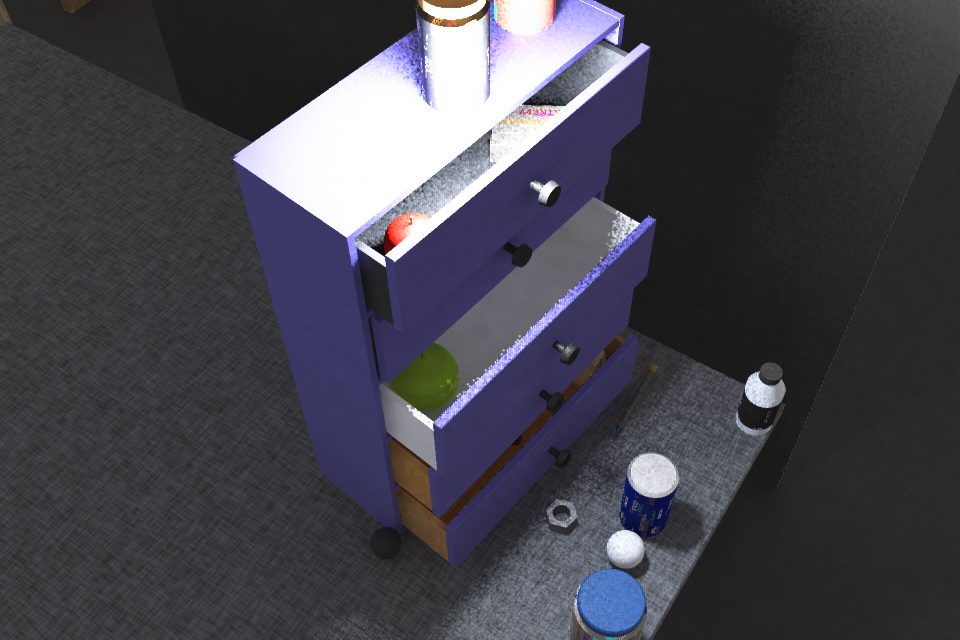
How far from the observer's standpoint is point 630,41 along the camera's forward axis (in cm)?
170.9

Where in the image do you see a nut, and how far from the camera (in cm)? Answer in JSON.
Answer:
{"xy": [564, 508], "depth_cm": 142.7}

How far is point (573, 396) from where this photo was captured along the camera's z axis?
1.411 metres

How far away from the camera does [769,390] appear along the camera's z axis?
56.29 inches

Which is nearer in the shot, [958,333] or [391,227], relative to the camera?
[391,227]

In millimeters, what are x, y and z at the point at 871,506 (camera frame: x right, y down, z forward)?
(883, 421, 2347)

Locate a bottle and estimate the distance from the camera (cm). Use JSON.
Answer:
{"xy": [761, 400], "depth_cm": 143.8}

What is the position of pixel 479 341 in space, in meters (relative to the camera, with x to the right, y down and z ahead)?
(-0.001, 0.027, 1.304)

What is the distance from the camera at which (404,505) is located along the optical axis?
1.362 meters

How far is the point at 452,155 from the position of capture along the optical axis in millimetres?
1001

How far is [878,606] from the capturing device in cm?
220.5

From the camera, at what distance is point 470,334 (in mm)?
1311

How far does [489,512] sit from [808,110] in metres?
0.795

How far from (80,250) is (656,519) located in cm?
104.8

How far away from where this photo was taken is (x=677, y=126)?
177.9 centimetres

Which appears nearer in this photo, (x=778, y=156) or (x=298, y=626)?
(x=298, y=626)

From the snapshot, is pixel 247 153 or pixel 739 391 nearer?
pixel 247 153

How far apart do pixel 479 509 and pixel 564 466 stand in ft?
0.508

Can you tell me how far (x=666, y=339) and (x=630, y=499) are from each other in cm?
90.2
